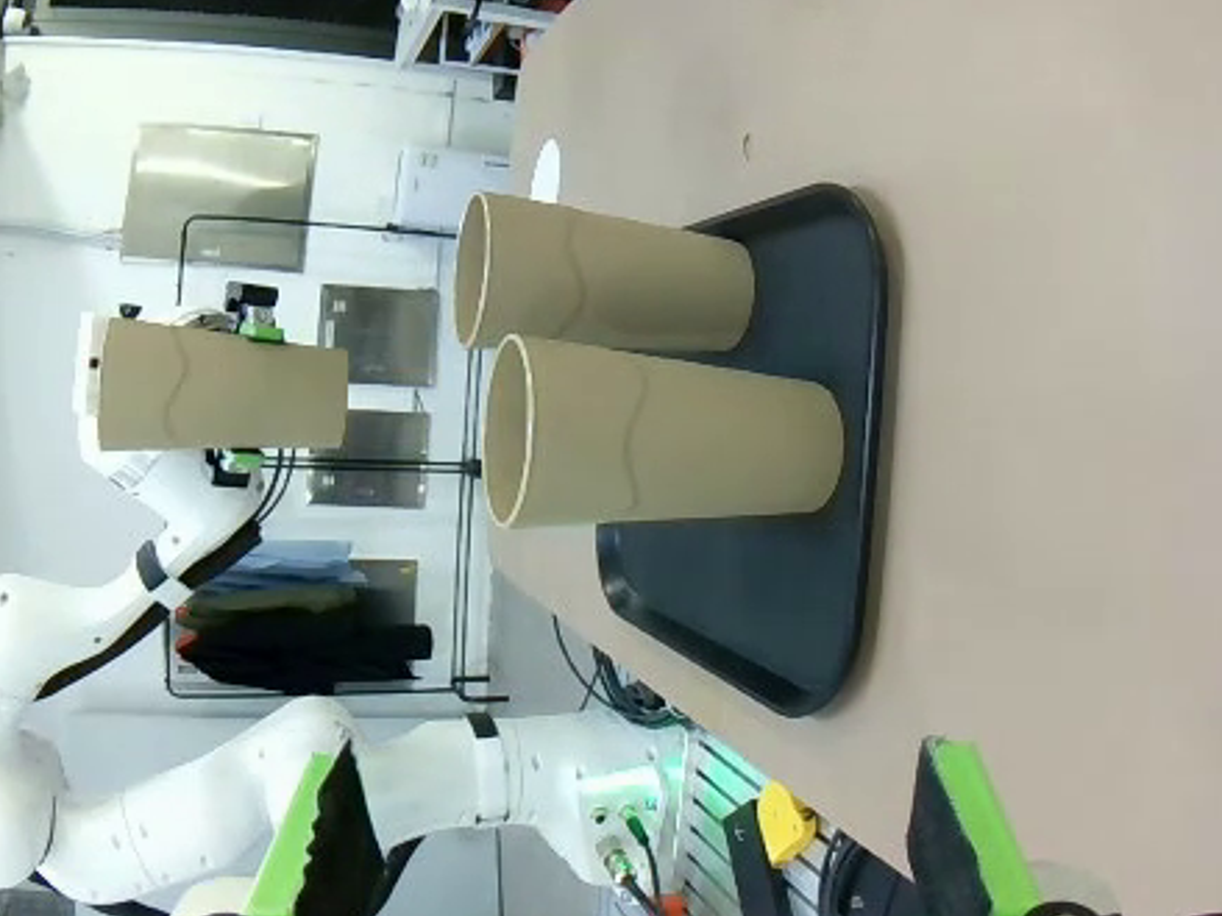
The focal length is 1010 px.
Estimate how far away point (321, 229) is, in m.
4.08
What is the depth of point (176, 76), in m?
3.88
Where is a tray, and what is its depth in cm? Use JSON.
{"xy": [761, 599], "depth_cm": 54.5}
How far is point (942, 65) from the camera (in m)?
0.41
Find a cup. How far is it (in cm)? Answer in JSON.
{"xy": [544, 268], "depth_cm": 50.3}
